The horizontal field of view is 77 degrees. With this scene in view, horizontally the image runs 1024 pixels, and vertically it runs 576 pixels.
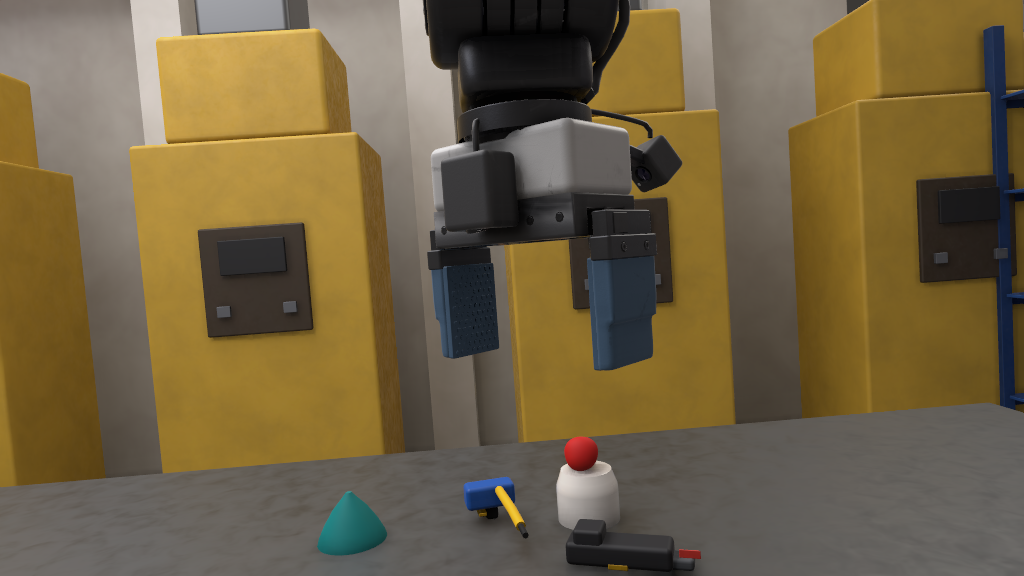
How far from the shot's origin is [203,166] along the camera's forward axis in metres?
2.958

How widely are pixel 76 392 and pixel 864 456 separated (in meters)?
3.749

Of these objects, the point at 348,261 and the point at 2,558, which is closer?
the point at 2,558

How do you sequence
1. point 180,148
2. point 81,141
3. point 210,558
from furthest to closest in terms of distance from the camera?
point 81,141 → point 180,148 → point 210,558

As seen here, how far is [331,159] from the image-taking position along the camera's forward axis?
2.984 metres

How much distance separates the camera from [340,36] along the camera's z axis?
434.5cm

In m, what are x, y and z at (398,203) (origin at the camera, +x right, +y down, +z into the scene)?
(-0.775, -0.577, 4.421)

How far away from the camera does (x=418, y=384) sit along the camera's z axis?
4.492 metres

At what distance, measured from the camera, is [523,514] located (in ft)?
3.918

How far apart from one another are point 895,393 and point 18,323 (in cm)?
424.9

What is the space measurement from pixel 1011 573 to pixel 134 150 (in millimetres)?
3316

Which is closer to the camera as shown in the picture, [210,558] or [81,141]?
[210,558]

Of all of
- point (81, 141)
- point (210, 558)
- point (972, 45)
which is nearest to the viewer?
point (210, 558)

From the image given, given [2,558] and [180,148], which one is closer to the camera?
[2,558]

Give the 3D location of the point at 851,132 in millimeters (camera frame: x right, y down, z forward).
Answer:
(1649, -755, 3144)

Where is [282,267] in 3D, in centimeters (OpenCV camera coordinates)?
(-105.1, -9.4, 296.4)

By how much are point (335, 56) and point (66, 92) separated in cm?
227.0

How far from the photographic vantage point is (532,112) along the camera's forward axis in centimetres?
30.4

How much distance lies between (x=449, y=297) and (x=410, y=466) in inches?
49.04

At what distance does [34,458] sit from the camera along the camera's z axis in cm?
312.9

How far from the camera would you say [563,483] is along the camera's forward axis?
1.129 m

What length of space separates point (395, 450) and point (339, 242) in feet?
3.766

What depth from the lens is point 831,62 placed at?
138.60 inches
